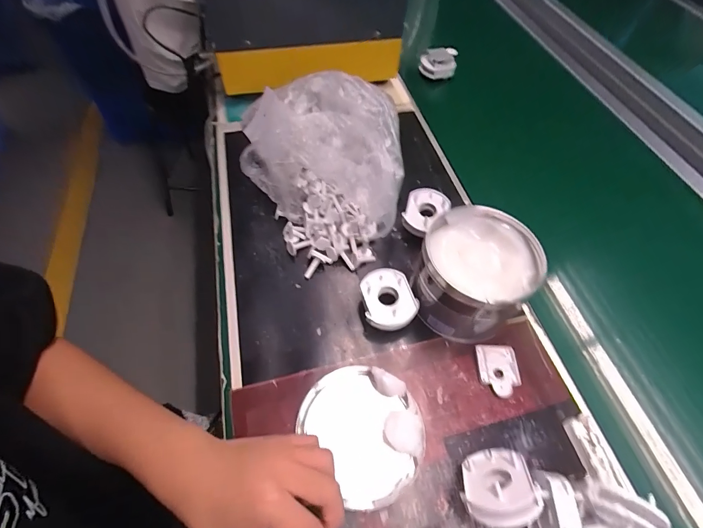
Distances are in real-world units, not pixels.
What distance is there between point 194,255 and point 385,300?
1.849m

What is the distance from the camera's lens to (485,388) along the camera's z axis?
404 millimetres

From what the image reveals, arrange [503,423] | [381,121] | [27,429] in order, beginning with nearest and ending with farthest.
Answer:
1. [27,429]
2. [503,423]
3. [381,121]

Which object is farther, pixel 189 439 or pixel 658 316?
pixel 658 316

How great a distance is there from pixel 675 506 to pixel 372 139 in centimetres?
54.4

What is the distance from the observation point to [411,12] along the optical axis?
652 mm

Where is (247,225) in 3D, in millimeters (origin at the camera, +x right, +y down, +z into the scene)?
(-162, -60, 558)

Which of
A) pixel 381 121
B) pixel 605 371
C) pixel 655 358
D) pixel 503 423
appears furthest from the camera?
pixel 655 358

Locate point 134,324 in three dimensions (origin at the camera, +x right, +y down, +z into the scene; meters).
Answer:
(-1.367, 0.384, 2.261)

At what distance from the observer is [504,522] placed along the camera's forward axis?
0.291m

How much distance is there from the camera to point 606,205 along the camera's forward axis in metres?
0.943

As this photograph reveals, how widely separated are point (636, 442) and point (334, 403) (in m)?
0.328

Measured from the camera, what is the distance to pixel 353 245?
49.7cm

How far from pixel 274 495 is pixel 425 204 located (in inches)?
15.52

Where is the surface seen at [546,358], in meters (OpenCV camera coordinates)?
(0.236, 0.114, 0.434)

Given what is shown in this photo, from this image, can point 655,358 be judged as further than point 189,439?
Yes

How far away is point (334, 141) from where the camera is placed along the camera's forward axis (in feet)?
1.691

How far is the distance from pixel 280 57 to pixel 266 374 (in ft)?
1.755

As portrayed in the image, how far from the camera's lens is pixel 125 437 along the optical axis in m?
0.317

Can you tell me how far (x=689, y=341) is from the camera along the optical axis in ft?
2.539

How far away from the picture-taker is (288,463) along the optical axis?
28.7 cm

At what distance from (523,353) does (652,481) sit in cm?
16.8

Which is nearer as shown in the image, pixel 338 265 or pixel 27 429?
pixel 27 429
